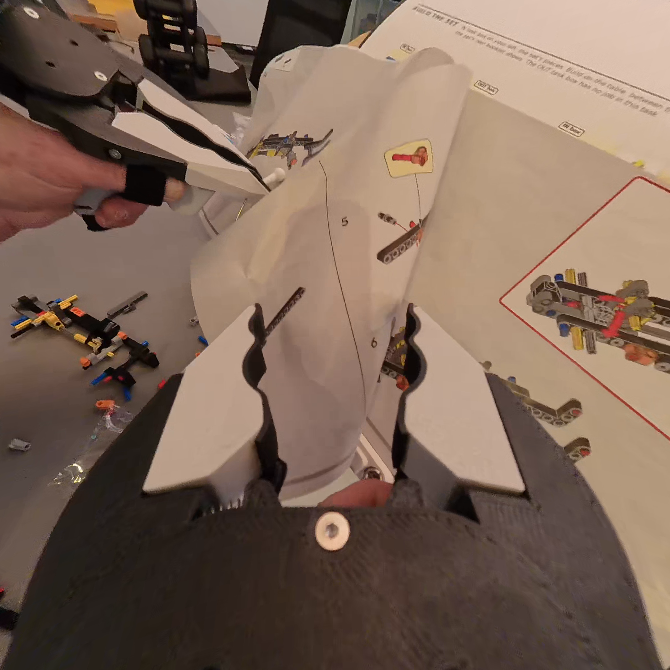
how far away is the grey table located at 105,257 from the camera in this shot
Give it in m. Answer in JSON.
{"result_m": 0.446}
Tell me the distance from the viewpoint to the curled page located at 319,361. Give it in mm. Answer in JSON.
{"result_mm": 174}
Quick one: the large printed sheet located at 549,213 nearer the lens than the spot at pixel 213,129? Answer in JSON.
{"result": true}
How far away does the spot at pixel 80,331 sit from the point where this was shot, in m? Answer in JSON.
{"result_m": 0.367}
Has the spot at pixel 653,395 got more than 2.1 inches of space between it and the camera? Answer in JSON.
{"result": true}
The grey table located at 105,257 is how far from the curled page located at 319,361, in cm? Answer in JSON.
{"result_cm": 46.3}
